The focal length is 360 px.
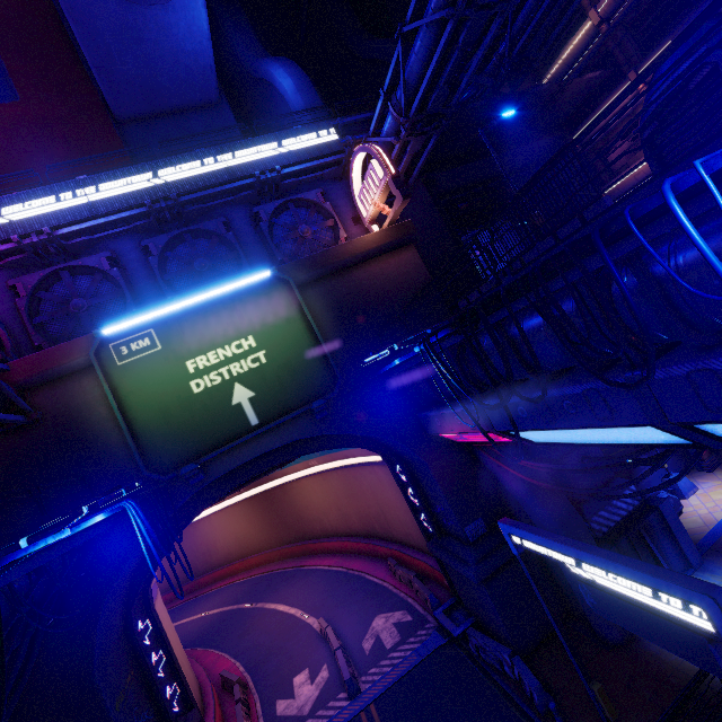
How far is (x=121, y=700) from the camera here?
12016mm

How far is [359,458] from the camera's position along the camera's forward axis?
2739cm

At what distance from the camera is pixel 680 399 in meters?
5.87

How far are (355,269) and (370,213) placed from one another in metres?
3.73

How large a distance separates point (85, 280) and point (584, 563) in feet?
67.6

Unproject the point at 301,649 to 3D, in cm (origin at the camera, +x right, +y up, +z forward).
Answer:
(-370, -1800, 2255)

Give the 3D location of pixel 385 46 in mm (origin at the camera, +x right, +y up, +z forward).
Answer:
(1833, 23743, 27281)

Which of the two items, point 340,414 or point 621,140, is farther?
point 621,140

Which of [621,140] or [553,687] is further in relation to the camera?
[621,140]

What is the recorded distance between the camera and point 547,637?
48.1ft

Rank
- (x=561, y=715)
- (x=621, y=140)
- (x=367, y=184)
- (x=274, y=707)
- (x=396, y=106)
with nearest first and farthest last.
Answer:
(x=561, y=715) < (x=396, y=106) < (x=367, y=184) < (x=274, y=707) < (x=621, y=140)

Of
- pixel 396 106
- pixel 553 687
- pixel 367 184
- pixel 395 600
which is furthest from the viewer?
pixel 395 600

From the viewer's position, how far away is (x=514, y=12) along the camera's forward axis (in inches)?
1641

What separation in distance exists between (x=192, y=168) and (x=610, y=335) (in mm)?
17795

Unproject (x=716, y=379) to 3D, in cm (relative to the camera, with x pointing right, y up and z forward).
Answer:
(523, -27, 530)

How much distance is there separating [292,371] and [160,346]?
487 centimetres

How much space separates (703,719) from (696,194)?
14156mm

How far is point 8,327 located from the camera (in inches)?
607

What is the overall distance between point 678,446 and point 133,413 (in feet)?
50.3

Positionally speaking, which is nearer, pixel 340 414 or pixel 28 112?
pixel 340 414

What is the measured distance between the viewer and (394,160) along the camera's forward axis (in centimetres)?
1714

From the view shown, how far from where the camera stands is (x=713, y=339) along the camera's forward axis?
18.3ft

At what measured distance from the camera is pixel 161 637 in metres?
15.8
